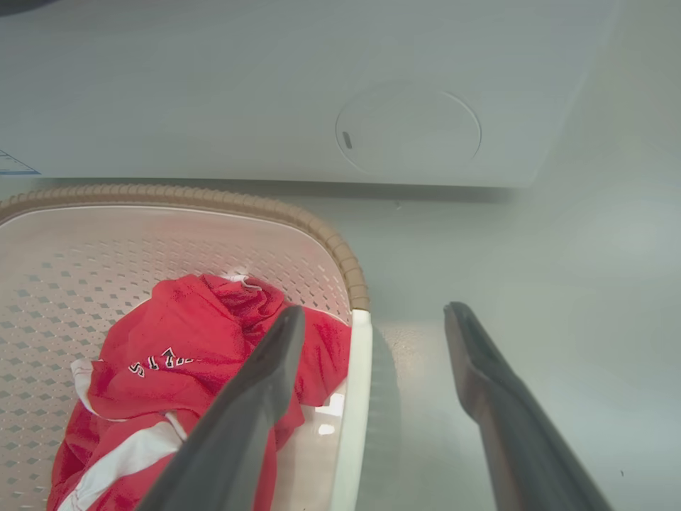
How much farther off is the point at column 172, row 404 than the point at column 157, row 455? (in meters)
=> Roughly 0.030m.
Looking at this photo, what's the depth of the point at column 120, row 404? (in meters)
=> It's roughly 0.215m from the lens.
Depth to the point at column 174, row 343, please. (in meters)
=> It's about 0.228m away.
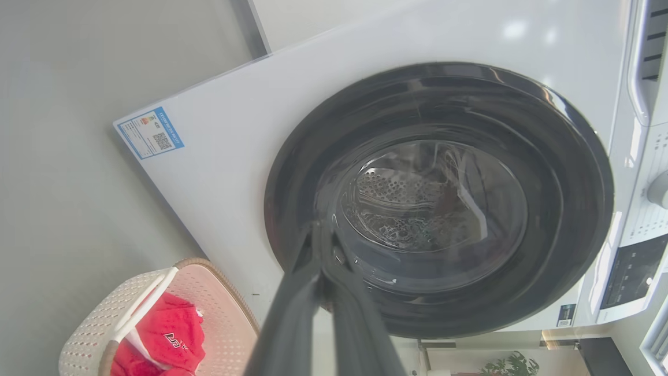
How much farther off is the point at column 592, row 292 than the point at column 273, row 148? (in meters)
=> Roughly 0.070m.
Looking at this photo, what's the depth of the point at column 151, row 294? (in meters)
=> It's roughly 0.344m from the lens.
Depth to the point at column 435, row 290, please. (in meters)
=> It's about 0.466m away.
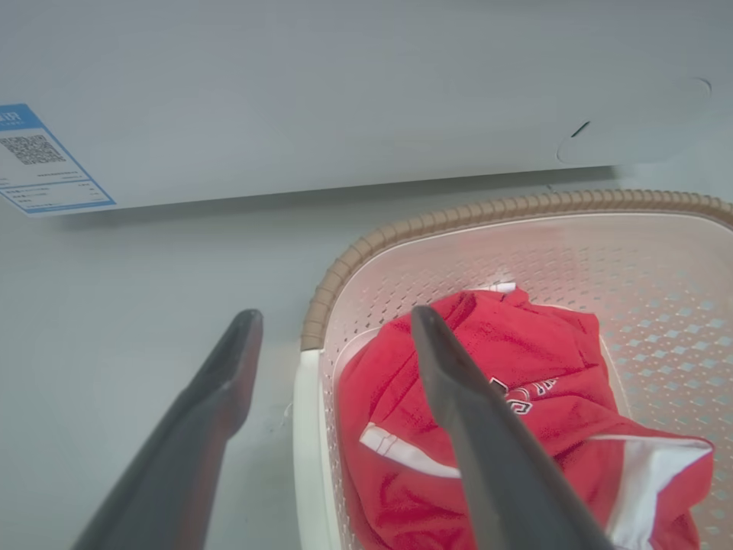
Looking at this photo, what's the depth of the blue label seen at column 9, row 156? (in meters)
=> It's roughly 0.209m from the lens.
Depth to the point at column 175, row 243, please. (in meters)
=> It's about 0.293m away.
